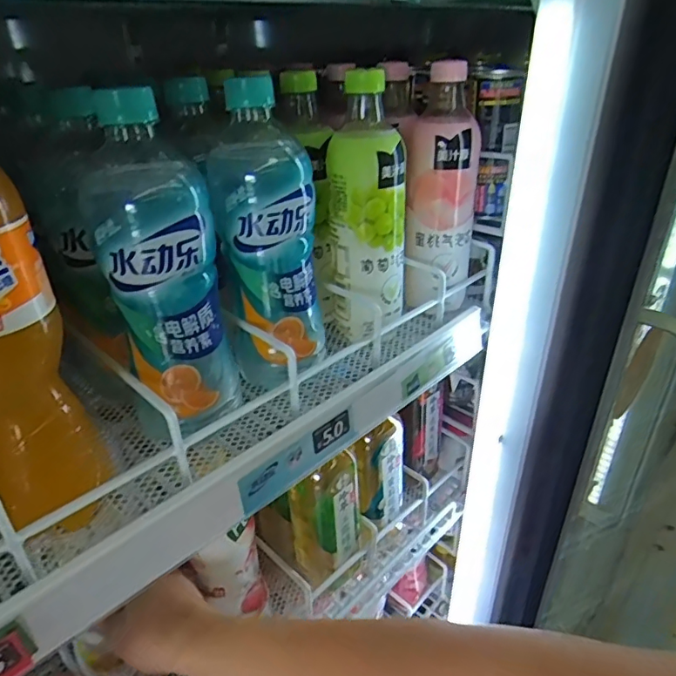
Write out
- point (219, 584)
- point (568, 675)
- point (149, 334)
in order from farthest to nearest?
point (219, 584) → point (149, 334) → point (568, 675)

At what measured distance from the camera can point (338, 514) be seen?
19.16 inches

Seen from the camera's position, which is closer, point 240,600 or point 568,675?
point 568,675

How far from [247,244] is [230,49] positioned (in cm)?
54.4

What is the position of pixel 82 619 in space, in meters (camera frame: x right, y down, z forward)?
(-0.129, 0.142, 0.262)

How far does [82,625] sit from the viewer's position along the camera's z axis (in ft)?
0.863

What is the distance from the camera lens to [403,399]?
1.379 ft

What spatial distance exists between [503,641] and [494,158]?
1.337 feet

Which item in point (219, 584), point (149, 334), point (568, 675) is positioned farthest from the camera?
point (219, 584)

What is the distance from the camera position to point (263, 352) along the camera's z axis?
38.2 centimetres

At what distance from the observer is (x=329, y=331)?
498mm

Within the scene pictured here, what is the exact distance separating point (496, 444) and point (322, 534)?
20.3cm

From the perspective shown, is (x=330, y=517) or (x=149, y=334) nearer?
(x=149, y=334)

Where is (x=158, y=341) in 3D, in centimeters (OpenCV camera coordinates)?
(-10.7, 0.2, 31.2)

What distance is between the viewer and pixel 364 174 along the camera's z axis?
1.276 feet

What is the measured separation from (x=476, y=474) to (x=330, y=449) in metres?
0.271

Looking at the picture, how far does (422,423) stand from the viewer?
1.984ft

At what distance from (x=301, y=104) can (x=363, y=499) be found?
1.233 feet

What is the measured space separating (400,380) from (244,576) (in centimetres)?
22.0

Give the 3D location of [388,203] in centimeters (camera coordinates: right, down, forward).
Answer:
(3.9, -10.4, 40.1)

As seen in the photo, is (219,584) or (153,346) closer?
(153,346)

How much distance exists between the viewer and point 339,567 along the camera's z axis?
51.2 cm

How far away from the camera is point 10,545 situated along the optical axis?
0.813 feet
